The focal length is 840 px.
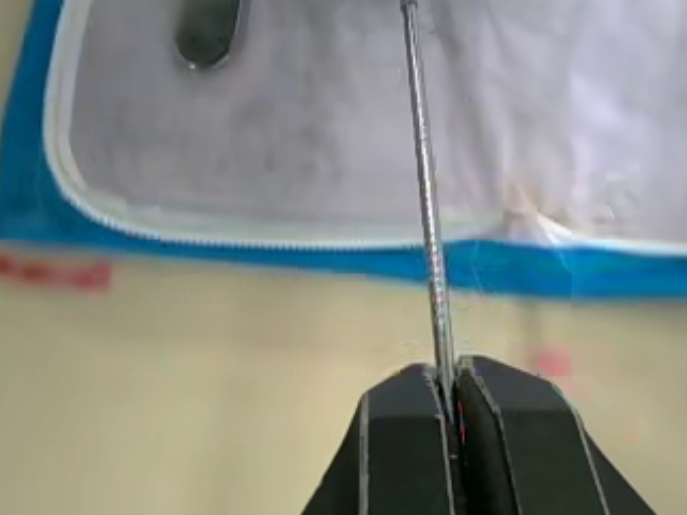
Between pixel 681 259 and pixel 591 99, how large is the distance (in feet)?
0.120

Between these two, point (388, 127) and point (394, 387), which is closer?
point (394, 387)

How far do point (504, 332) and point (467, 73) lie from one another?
0.169 feet

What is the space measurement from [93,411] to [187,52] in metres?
0.070

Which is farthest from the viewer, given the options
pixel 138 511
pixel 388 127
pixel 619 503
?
pixel 388 127

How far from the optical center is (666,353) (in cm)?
15.5

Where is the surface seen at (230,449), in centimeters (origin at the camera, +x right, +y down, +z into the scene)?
(-2.0, 3.3, 14.4)

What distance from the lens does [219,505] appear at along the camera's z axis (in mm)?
140

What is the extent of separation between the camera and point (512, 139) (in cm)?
16.2

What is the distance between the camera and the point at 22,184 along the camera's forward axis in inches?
6.01

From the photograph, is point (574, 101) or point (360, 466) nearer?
point (360, 466)

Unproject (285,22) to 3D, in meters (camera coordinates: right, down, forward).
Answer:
(-0.011, -0.045, 0.167)

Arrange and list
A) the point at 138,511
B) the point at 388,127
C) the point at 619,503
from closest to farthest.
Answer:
1. the point at 619,503
2. the point at 138,511
3. the point at 388,127

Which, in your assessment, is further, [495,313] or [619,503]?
[495,313]

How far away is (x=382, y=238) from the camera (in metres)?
0.153

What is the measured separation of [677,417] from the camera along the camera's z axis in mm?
152

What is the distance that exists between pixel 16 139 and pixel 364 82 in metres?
0.065

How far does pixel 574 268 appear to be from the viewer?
0.505ft

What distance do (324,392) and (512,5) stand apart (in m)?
0.087

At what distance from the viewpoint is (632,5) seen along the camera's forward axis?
0.172 m

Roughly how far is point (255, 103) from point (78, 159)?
0.034 meters

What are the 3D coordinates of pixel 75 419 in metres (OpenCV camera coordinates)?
(-0.046, 0.028, 0.143)

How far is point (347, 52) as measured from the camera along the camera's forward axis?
166 millimetres
